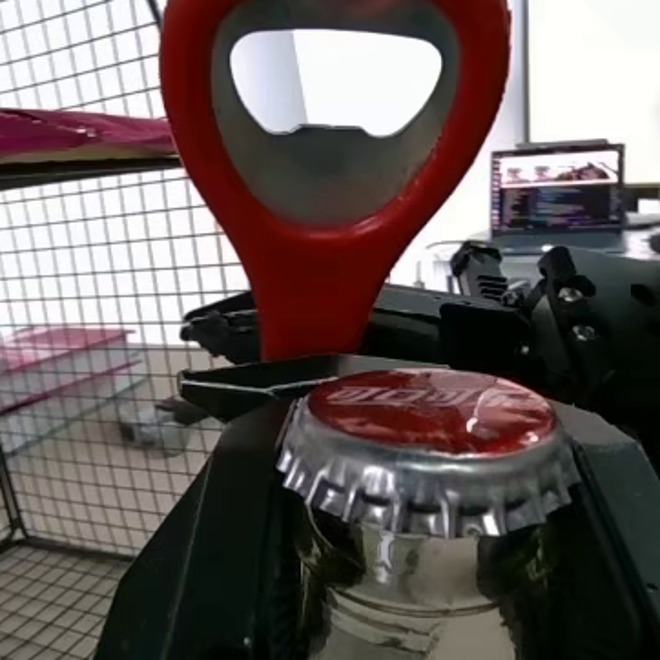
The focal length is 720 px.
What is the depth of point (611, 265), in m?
0.147
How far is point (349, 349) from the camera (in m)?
0.110
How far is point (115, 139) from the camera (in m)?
0.223
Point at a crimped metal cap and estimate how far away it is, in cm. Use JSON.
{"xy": [434, 451], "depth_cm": 6.5}
